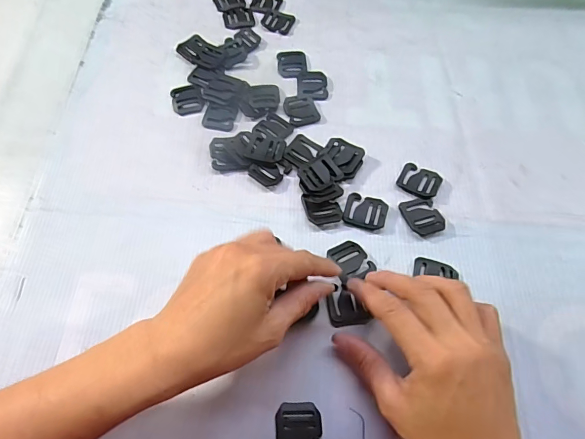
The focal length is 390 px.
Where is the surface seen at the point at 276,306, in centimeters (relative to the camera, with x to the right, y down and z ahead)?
(-1.1, 5.5, 24.7)

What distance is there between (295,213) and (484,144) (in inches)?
7.84

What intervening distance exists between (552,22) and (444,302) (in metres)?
0.405

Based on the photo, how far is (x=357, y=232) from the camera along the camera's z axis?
0.336m

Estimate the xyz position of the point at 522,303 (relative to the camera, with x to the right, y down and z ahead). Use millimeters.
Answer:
(176, 65, 321)

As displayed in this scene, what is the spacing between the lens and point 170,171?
0.349 metres

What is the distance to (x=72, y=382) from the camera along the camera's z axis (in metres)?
0.202

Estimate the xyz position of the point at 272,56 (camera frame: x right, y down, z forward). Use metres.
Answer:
(-0.023, -0.179, 0.426)

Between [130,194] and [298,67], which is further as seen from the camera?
[298,67]

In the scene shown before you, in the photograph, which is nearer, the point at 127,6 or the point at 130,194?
the point at 130,194

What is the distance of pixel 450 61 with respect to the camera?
17.14 inches

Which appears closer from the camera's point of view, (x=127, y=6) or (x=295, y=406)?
(x=295, y=406)

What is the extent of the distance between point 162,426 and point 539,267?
1.022 ft

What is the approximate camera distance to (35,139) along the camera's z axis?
0.353 metres

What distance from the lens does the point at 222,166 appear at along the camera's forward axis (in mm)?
353

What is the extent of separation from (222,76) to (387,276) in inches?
10.36

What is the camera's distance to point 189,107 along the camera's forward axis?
385mm

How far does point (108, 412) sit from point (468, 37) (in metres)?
0.493

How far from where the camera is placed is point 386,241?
334 millimetres

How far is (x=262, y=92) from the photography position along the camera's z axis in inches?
15.41

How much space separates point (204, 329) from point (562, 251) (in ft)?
0.979

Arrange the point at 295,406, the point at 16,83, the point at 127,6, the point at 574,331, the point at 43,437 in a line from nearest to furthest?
the point at 43,437 → the point at 295,406 → the point at 574,331 → the point at 16,83 → the point at 127,6

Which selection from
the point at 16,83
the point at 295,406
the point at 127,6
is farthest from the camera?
the point at 127,6
